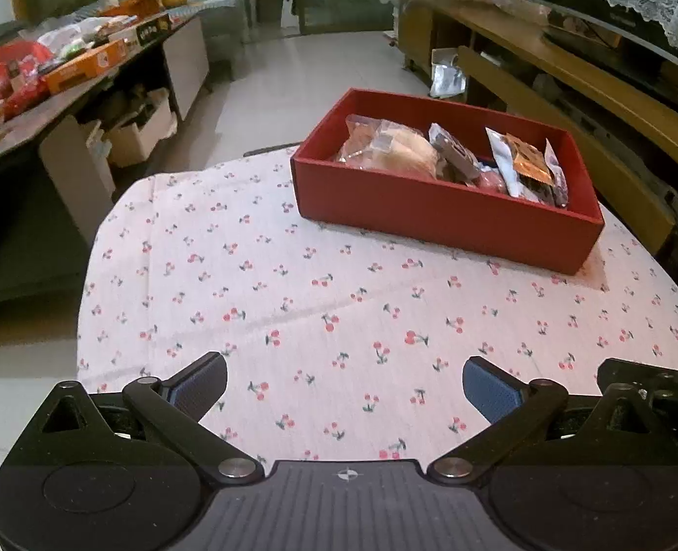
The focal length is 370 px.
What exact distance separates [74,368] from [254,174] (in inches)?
21.25

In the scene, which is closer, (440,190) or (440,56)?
(440,190)

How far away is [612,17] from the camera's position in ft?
1.456

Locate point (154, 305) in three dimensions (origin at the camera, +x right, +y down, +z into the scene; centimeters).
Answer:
(-16.7, 2.7, 30.1)

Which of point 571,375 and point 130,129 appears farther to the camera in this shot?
point 130,129

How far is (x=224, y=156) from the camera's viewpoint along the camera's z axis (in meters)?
1.030

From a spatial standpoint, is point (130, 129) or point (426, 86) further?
point (426, 86)

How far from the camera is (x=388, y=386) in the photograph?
249mm

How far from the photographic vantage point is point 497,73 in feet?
2.060

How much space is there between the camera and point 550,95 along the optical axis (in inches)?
20.08

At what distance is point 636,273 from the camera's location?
30.4 cm

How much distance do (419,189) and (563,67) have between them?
0.389m

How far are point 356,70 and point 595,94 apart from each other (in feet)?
4.615

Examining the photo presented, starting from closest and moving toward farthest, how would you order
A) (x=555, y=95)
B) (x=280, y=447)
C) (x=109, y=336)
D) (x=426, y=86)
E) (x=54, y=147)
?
(x=280, y=447) < (x=109, y=336) < (x=54, y=147) < (x=555, y=95) < (x=426, y=86)

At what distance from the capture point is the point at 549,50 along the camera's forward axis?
0.509 m

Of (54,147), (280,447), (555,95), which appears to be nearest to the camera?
(280,447)

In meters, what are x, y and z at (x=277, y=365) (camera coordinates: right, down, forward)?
(-0.045, 0.066, 0.261)

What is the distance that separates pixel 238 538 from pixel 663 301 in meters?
0.430

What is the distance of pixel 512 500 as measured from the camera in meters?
0.047

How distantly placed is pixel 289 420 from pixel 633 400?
210mm

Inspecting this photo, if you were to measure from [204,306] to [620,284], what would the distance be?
0.404 m

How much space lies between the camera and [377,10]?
7.105 feet

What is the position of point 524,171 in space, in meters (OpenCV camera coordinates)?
(0.184, -0.104, 0.322)
